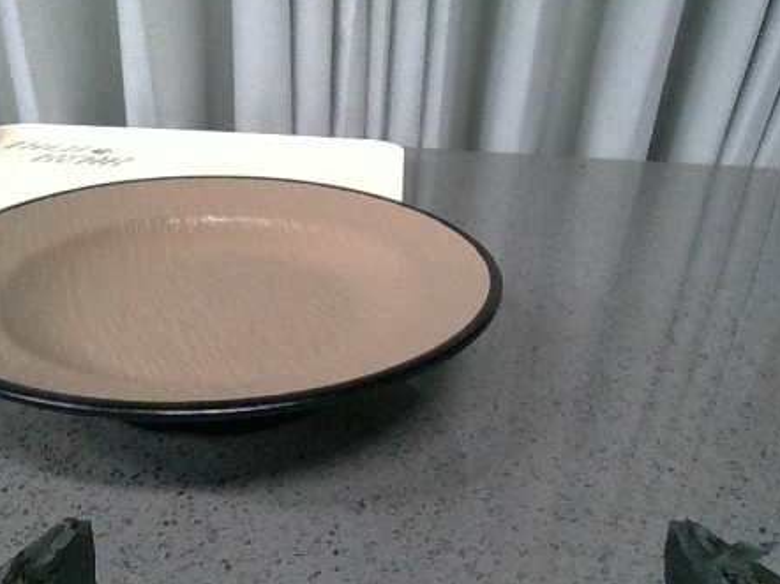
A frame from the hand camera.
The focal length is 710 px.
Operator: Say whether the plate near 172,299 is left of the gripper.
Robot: yes
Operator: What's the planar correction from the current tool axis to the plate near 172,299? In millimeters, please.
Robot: left 68, down 52
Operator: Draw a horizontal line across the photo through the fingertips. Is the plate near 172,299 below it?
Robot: no
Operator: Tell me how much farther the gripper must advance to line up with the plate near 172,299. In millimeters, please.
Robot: 208
